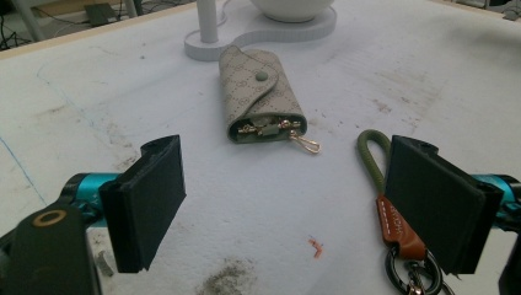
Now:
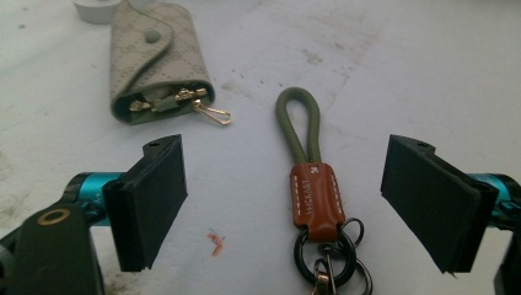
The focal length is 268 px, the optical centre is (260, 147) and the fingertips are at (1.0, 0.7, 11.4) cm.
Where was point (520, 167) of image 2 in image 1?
out of view
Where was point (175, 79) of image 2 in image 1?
[280, 111]
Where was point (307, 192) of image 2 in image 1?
[396, 215]
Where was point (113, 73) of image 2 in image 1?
[231, 101]
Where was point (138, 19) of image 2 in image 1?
[247, 61]
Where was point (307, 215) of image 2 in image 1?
[397, 234]
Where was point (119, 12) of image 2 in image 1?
[229, 55]
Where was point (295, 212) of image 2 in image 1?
[384, 230]
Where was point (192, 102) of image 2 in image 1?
[289, 131]
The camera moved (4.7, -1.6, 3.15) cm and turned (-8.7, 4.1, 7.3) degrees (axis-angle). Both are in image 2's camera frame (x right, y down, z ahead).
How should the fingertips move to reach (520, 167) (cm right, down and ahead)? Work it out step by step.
Same point in image 1: out of view, so can't triangulate
Depth ≈ 15.7 cm
Right of the camera ≈ 15.4 cm
Down from the camera ≈ 1.2 cm
From the fingertips = (right, down, depth) − fingertips = (15.4, 1.2, 15.7) − (1.0, 0.7, 11.4) = (14.4, 0.5, 4.3) cm
Would closing now pinch that exact spot? no
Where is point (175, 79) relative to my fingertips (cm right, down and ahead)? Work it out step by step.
Same point in image 1: (280, 111)
Lens distortion: small
With the camera's turn undone = (280, 111) rotated by (8.7, -4.1, -7.3) degrees = (254, 67)
Disparity in x = 254 − 175 = 79 px
Pixels from centre = 254 − 260 = -6 px
Depth = (focal length × move right − pixels from centre × move ahead) ÷ disparity = (268 × 4.7 − (-6) × 3.15) ÷ 79 = (1259.6 − (-18.9)) ÷ 79 = 1278.5 ÷ 79 = 16.2 cm
Right of the camera = (x − centre x) × depth ÷ focal length = (175 − 260) × 16.2 ÷ 268 = -5.1 cm
Down from the camera = (y − centre y) × depth ÷ focal length = (79 − 147) × 16.2 ÷ 268 = -4.1 cm
From the fingertips = (right, down, depth) − fingertips = (-5.1, -4.1, 16.2) − (1.0, 0.7, 11.4) = (-6.1, -4.8, 4.8) cm
Would closing now pinch that exact spot? no
